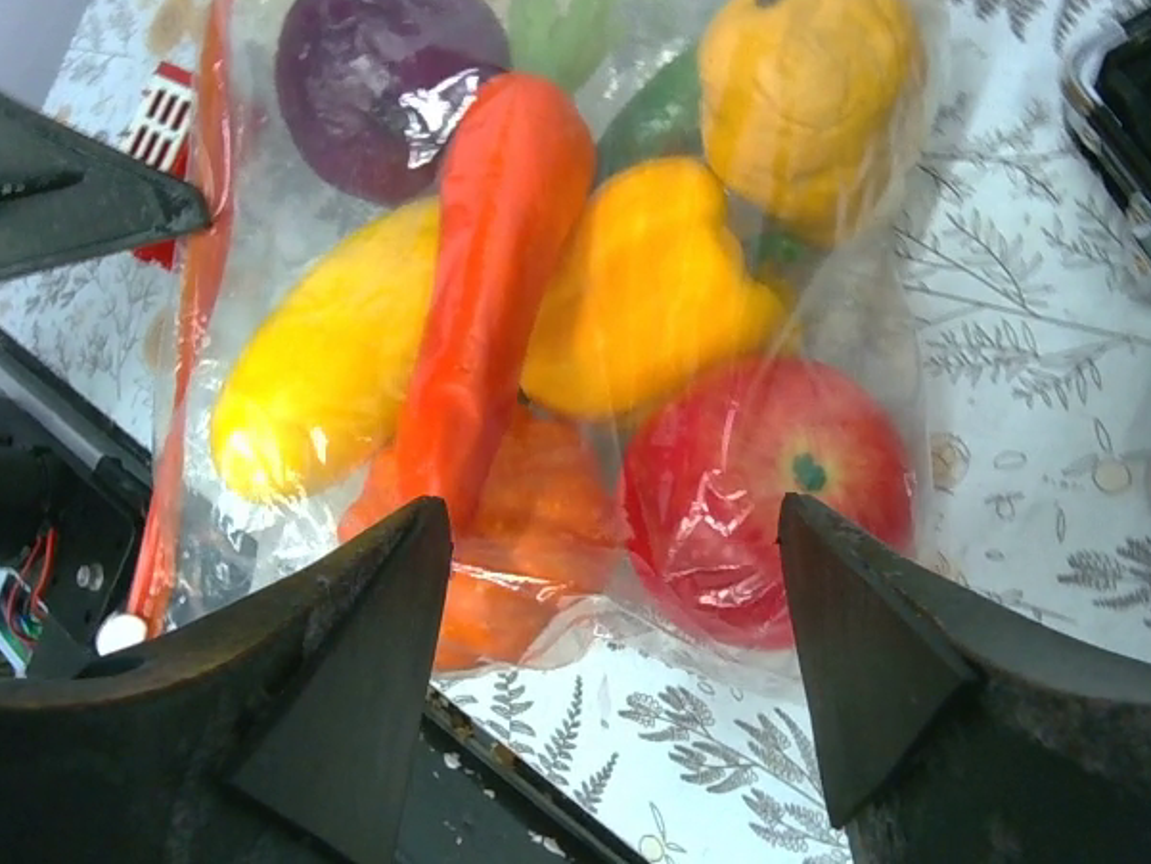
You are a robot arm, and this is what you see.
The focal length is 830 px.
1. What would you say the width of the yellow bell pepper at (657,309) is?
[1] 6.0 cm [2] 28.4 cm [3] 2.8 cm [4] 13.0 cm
[1] 6.0 cm
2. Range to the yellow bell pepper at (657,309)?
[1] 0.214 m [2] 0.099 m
[1] 0.214 m
